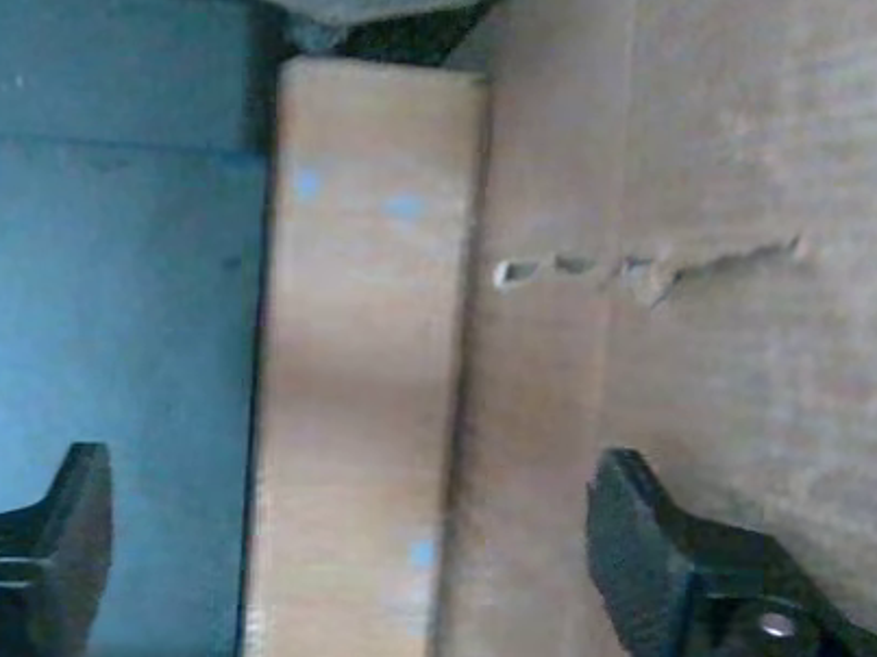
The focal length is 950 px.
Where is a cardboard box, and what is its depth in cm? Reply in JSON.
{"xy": [357, 410], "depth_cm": 25.4}
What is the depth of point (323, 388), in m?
0.252
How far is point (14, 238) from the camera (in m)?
0.284
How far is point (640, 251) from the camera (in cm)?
17.1
